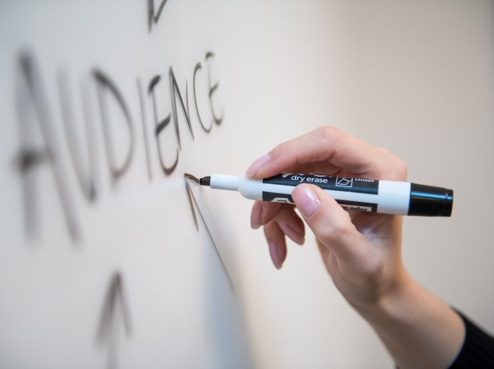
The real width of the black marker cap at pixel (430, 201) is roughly 14 mm.
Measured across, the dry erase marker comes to 14 mm.
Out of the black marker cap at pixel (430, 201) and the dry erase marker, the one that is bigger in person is the dry erase marker.
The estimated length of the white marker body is 95 mm.
